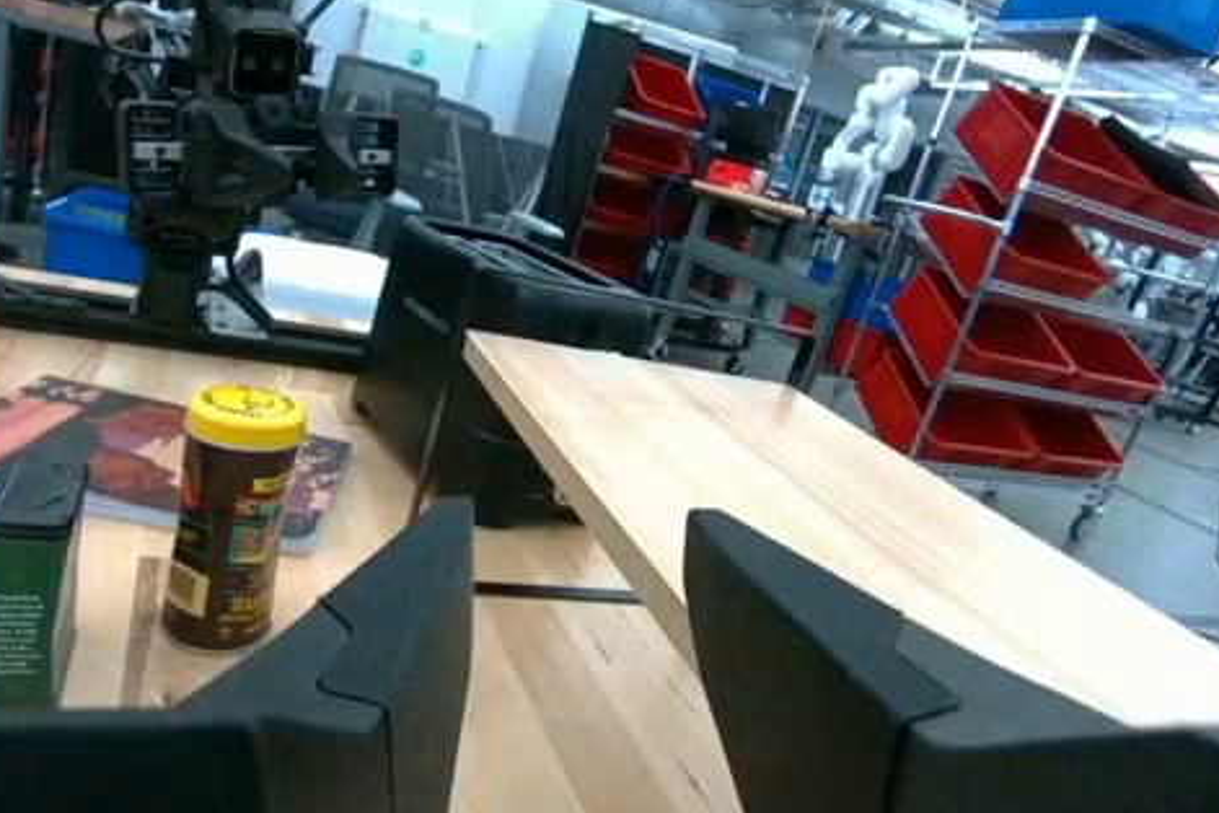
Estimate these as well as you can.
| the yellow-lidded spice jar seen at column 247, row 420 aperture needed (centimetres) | 4 |
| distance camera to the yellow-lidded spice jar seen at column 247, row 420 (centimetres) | 33 |
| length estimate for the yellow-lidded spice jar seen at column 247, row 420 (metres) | 0.12 |
